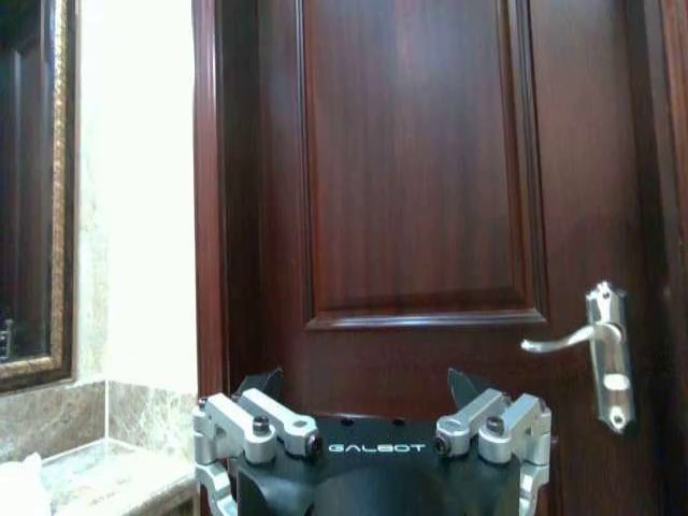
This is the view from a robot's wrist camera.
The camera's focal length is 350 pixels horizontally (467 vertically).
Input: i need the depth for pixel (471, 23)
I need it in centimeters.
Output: Approx. 58.9 centimetres.
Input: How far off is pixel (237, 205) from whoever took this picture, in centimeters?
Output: Approx. 74.7 centimetres.
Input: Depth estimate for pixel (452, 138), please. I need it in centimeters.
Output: Approx. 59.6 centimetres.
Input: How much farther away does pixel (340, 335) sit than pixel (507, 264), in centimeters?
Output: Approx. 14.7 centimetres.
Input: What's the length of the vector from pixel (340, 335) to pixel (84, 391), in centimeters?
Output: Approx. 67.6 centimetres.
